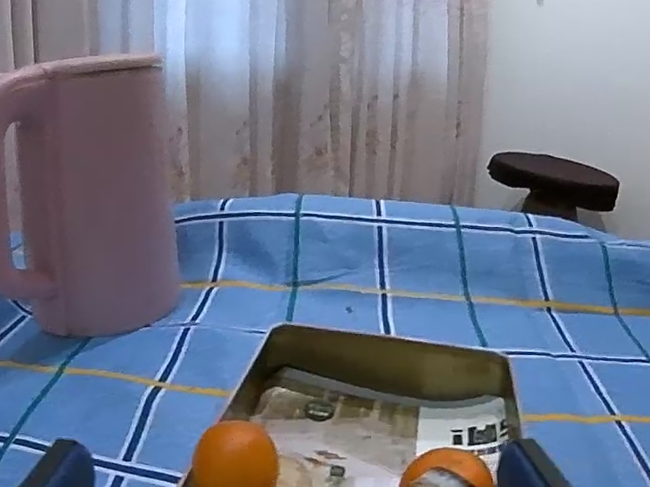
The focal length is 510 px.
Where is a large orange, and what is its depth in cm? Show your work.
Pixel: (235, 463)
Endpoints: (191, 467), (277, 467)
Apparent span = 277 - 191 = 86 px
Physical span ~ 3.5 cm
Depth = focal length * physical span / apparent span = 510 * 3.5 / 86 = 20.8 cm
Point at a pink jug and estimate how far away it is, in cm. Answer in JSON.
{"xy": [100, 237], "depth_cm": 36.1}
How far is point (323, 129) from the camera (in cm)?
144.2
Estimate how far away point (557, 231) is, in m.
0.461
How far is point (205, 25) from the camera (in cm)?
112.3
